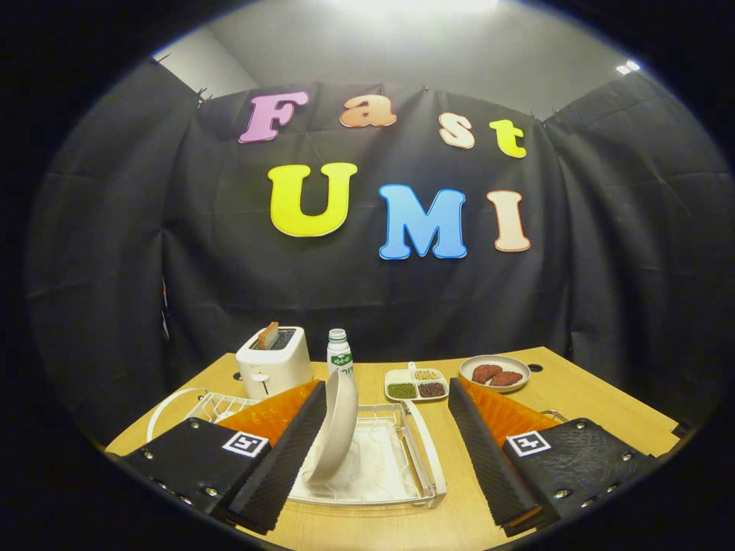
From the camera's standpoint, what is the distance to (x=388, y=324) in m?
0.859

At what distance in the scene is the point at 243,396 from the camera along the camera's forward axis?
0.495 meters

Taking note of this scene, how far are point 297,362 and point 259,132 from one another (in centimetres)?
92.9

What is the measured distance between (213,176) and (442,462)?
3.780ft

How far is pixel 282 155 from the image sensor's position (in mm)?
774

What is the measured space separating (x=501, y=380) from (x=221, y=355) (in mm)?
940

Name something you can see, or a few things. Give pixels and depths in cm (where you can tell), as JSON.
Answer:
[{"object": "plate", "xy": [338, 428]}, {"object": "wooden worktop", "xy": [584, 413]}, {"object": "round dish", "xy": [494, 373], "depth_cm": 57.2}, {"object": "dish rack", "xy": [423, 451]}, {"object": "white toaster", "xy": [272, 361], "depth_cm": 40.8}, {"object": "small bottle", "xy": [340, 353]}]

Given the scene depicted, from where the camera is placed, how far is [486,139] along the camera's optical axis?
0.829m

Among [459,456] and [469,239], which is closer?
[459,456]

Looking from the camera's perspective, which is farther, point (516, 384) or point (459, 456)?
point (516, 384)

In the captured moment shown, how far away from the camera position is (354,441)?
34.8 centimetres

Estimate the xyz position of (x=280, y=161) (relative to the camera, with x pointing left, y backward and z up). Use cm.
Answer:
(31.8, -77.6, 46.5)

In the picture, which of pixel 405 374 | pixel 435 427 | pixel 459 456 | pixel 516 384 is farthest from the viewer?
pixel 405 374

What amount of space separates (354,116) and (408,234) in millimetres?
581

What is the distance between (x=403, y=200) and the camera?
82.8cm

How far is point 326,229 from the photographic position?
0.812 metres

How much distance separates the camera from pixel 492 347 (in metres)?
0.867

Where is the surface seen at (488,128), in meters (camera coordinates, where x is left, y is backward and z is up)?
(-0.507, -0.823, 0.750)
